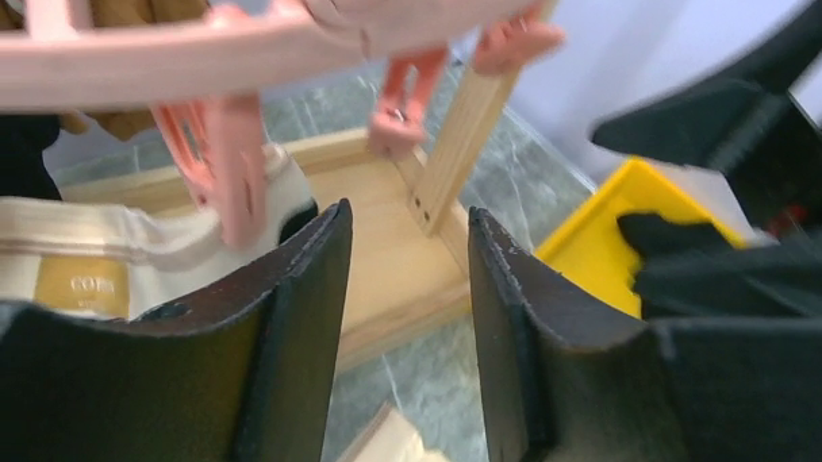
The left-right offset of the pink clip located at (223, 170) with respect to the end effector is 4.8 cm to the left.
